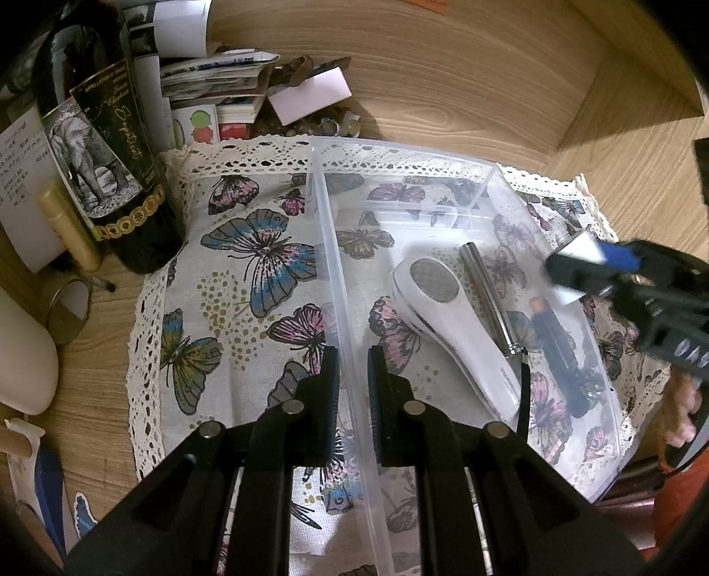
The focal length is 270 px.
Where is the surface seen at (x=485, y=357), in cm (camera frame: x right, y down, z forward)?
(8.2, 4.4, 15.2)

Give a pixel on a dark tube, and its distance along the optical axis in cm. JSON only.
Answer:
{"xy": [561, 350], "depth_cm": 20.0}

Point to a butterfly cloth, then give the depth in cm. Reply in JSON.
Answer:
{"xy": [248, 275], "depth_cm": 18.5}

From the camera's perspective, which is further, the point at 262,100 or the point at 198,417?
the point at 262,100

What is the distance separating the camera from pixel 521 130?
33.8 cm

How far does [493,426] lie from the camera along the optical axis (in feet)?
0.217

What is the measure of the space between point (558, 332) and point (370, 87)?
0.343 m

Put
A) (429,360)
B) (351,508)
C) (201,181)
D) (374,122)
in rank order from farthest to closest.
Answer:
(374,122) → (201,181) → (429,360) → (351,508)

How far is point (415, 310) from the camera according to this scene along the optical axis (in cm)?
15.8

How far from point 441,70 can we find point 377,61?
0.085 metres

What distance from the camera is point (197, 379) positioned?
142mm

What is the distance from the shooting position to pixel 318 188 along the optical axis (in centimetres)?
13.9

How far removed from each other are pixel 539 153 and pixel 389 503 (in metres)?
0.564

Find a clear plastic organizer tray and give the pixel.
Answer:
[492,171]

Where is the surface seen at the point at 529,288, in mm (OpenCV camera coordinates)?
(175, 1, 233)

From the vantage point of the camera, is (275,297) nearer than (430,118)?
Yes

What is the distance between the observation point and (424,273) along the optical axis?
0.549ft

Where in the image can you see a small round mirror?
[71,306]

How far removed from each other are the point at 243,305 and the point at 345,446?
111 mm

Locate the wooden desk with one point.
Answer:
[488,67]

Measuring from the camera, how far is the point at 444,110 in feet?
1.001

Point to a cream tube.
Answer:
(69, 226)

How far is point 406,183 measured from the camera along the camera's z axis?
0.213 meters
